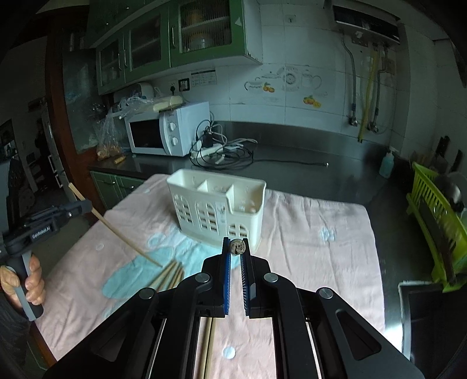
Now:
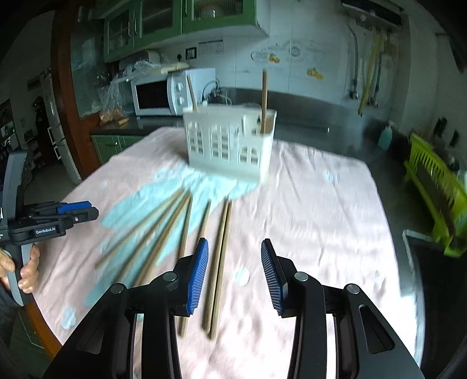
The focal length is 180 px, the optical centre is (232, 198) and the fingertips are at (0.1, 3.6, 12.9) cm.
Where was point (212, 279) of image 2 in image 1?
[203, 353]
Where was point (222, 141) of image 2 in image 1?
[209, 216]
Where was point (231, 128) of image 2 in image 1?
[217, 206]
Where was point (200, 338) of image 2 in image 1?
out of view
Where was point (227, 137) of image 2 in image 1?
[214, 214]
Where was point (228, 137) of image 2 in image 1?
[215, 214]
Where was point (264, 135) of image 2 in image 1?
[251, 214]
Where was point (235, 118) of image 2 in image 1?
[220, 197]
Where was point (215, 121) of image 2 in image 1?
[200, 198]
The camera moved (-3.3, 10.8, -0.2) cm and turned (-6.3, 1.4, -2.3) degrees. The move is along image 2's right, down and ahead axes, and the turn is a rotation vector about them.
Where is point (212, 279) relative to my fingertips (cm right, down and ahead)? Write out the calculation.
In image 1: (203, 353)
Lens distortion: too large to triangulate
Estimated depth ≈ 22.2 cm
Right of the camera ≈ -2.7 cm
Down from the camera ≈ 10.8 cm
Offset = (right, down, depth) − fingertips = (-2.7, 10.8, 22.2) − (0.1, 3.6, 12.9) = (-2.8, 7.2, 9.3) cm
Between the fingers? no
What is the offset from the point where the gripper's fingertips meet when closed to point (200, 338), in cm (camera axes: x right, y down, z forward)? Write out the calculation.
In image 1: out of view, so can't triangulate
Estimated depth ≈ 16.1 cm
Right of the camera ≈ -3.7 cm
Down from the camera ≈ 16.5 cm
Offset = (right, down, depth) − fingertips = (-3.7, 16.5, 16.1) − (0.1, 3.6, 12.9) = (-3.8, 12.9, 3.2) cm
Between the fingers? no
